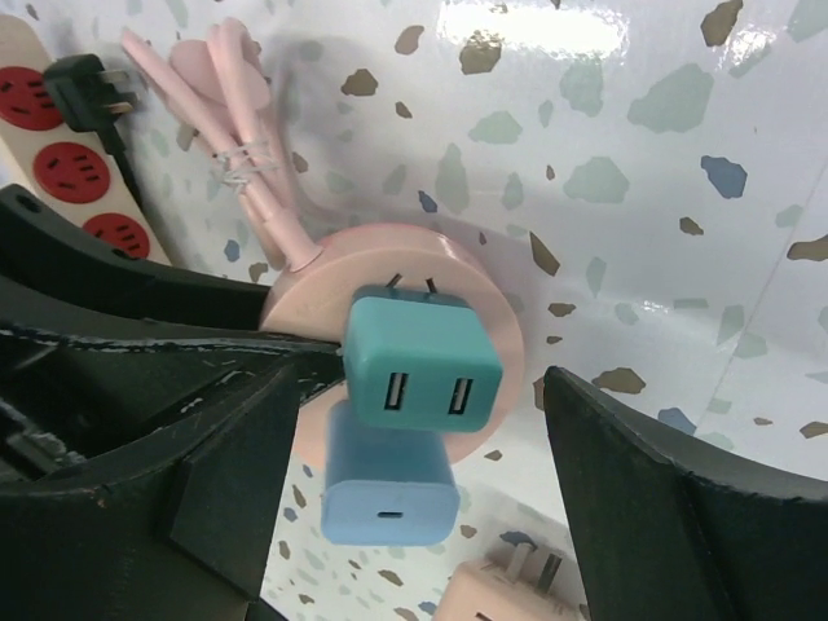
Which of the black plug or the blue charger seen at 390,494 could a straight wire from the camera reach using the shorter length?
The blue charger.

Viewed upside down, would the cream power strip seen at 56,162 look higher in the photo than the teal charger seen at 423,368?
No.

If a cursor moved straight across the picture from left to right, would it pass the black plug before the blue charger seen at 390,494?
Yes.

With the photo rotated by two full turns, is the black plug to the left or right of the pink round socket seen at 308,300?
Left.

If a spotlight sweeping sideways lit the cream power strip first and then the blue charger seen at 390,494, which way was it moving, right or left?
Right.

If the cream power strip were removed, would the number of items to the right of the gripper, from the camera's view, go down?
No.

